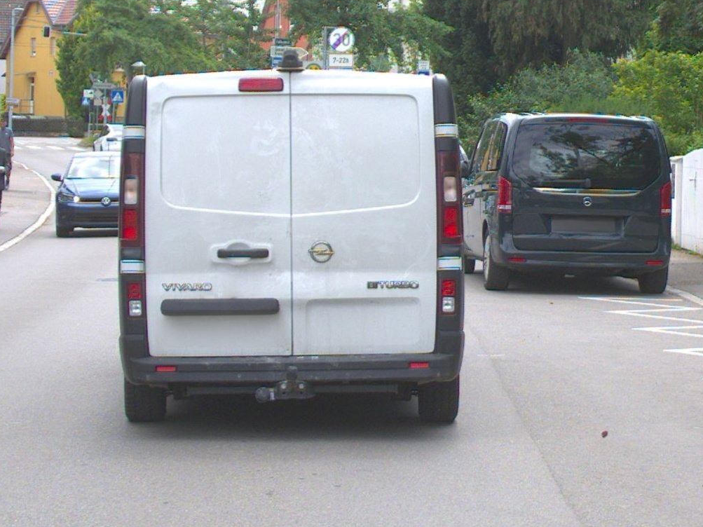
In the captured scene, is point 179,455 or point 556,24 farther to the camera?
point 556,24

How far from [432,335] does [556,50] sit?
49252mm

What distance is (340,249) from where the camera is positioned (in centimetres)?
1219

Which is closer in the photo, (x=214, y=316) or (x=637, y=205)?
(x=214, y=316)

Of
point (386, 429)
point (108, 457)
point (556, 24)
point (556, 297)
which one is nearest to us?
point (108, 457)

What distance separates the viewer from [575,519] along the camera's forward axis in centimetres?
1013

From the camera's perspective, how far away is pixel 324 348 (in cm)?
1224

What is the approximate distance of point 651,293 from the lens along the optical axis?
2466cm

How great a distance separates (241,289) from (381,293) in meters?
0.71

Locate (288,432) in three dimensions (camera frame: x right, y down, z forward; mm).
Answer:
(-336, 895, 12831)

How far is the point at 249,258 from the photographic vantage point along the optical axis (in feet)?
39.8

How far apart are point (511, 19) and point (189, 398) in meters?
47.7

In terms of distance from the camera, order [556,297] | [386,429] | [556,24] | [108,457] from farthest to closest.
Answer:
[556,24], [556,297], [386,429], [108,457]

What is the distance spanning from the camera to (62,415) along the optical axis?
13.7 m

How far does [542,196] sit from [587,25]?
3706cm

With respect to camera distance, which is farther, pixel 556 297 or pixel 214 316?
pixel 556 297

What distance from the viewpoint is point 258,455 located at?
39.2 ft

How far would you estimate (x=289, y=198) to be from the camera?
12196 millimetres

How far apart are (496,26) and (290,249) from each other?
5025 centimetres

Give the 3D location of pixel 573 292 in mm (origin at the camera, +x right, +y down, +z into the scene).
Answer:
(2263, 296, 24388)

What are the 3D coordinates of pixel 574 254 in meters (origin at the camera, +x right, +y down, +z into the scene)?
(2.24, -0.08, 24.12)

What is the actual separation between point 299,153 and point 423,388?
1341mm

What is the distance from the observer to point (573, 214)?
24.1 m
